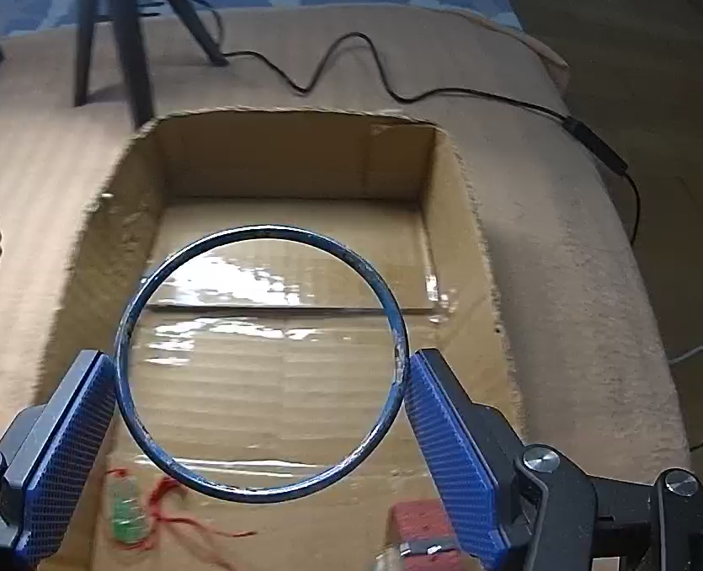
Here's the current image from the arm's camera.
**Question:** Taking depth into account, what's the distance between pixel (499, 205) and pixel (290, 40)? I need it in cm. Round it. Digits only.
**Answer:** 24

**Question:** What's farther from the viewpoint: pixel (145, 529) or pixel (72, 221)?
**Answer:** pixel (72, 221)

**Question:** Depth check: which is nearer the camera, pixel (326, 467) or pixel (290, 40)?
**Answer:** pixel (326, 467)

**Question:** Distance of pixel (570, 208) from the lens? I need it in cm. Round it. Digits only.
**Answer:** 33

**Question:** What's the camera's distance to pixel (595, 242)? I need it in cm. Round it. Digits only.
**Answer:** 31

